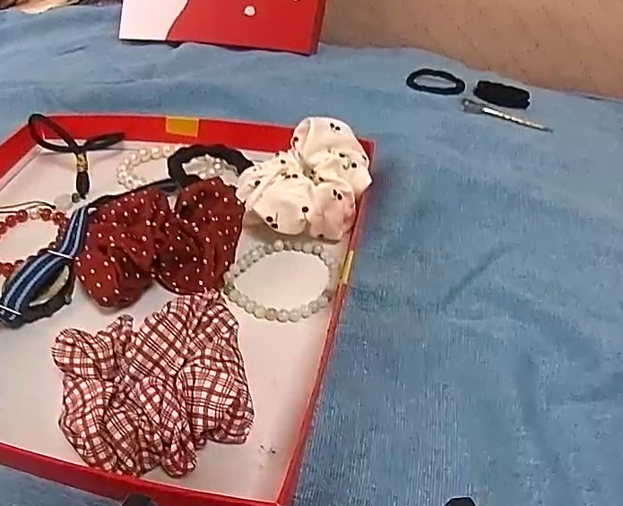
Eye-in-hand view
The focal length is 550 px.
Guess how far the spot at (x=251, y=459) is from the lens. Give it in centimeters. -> The spot at (x=251, y=459) sits about 20.6 centimeters away.
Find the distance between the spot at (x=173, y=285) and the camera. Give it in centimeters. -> About 27.1 centimeters from the camera.
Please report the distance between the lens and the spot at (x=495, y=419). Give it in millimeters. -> 232 millimeters or so.
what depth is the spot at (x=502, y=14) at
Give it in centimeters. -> Depth: 59.0 centimeters.
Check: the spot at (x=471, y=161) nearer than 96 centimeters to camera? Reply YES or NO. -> YES
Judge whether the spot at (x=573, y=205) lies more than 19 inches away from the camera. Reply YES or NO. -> NO
